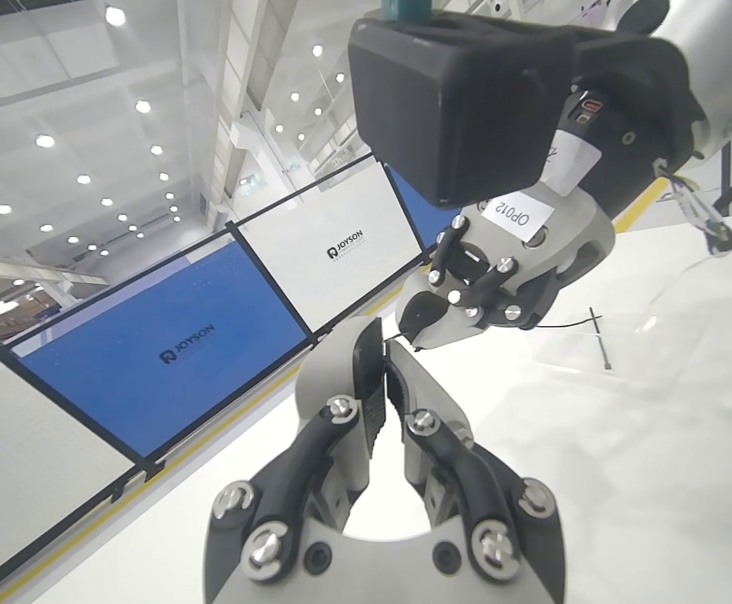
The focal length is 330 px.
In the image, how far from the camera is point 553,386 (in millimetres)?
268

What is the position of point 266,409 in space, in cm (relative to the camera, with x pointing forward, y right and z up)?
(226.8, -76.1, -83.0)

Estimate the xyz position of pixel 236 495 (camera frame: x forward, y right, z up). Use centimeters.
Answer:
(6.8, -3.1, -4.6)

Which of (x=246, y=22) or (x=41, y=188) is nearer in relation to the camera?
(x=246, y=22)

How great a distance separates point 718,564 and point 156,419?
3.131 metres

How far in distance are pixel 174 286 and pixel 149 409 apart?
39.81 inches

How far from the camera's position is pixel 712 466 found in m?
0.154

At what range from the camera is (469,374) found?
1.143ft

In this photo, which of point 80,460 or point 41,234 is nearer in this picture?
point 80,460

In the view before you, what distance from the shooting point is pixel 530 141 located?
84 millimetres

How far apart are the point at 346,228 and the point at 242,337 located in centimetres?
129.7

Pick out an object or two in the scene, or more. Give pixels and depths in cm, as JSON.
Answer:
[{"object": "thin black strip", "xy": [604, 347], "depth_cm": 27.5}]

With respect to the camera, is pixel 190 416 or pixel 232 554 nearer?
pixel 232 554

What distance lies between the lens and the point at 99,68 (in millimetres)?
3722

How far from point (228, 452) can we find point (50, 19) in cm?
465.9

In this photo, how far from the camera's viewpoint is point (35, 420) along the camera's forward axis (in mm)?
2056

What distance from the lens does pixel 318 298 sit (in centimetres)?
276.3

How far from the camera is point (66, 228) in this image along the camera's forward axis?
4968mm
